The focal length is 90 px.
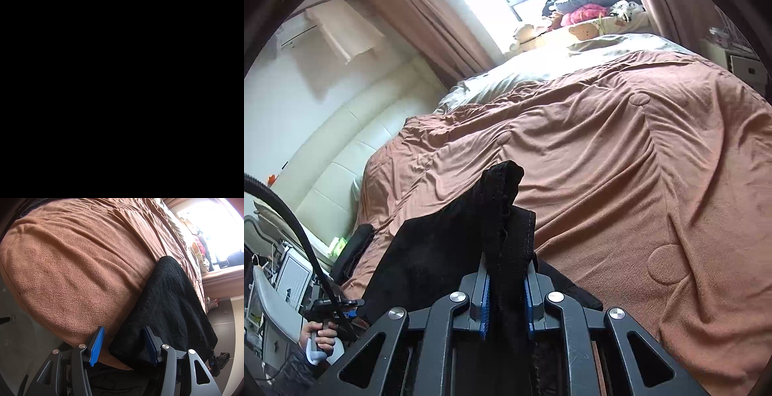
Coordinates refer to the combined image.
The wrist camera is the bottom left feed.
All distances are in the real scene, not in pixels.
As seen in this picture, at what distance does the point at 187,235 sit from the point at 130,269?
1.331 m

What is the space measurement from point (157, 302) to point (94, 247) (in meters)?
0.151

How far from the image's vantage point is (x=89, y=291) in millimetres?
122

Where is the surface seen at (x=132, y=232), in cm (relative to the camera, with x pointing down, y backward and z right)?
(-20.4, -20.9, 2.7)

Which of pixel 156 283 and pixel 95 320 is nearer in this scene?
pixel 95 320

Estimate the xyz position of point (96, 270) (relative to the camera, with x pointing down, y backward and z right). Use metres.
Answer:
(-0.050, -0.129, -0.038)

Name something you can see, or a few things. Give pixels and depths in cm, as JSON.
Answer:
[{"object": "brown blanket", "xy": [76, 266], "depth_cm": 11.5}]

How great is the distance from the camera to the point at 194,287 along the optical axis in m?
0.548

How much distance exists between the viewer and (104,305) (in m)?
0.134

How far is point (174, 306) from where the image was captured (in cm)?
19.3

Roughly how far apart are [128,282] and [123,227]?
0.174 metres

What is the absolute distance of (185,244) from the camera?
614 millimetres

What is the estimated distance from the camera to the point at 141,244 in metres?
0.226

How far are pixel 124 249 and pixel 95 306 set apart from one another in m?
0.148

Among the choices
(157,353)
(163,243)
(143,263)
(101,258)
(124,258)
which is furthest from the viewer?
(163,243)

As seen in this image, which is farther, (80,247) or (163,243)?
(163,243)

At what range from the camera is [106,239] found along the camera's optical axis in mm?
158

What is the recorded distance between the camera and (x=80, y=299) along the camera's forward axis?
114 mm
